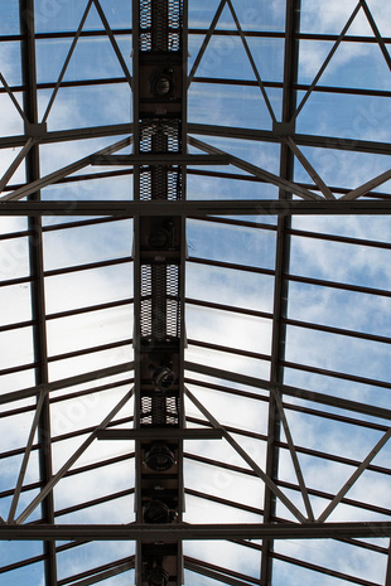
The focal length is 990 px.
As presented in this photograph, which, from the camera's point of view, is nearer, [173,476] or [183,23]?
[183,23]

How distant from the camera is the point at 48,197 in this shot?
1970cm

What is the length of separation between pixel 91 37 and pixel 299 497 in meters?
11.1

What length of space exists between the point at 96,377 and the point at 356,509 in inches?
246

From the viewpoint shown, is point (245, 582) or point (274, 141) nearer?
point (274, 141)

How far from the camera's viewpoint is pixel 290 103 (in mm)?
18997

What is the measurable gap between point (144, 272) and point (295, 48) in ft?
17.4

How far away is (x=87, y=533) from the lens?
16787 millimetres

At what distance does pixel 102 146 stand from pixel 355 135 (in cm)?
492

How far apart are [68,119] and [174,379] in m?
5.67

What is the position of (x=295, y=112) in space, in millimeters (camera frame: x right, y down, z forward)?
(1918, -3455, 18842)

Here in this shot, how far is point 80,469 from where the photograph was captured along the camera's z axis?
73.1 ft

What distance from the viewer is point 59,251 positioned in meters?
20.3

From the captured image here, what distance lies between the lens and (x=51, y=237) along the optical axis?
2004cm

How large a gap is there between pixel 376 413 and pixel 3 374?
25.4 feet

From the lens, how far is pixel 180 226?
1933 centimetres

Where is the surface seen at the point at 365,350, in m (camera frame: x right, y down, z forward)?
(3.43, 1.16, 20.33)

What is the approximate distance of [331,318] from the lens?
20495mm

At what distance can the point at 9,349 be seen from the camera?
810 inches

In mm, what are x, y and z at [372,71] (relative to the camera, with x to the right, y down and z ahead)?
(3260, -4087, 18104)

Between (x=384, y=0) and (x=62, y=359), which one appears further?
(x=62, y=359)
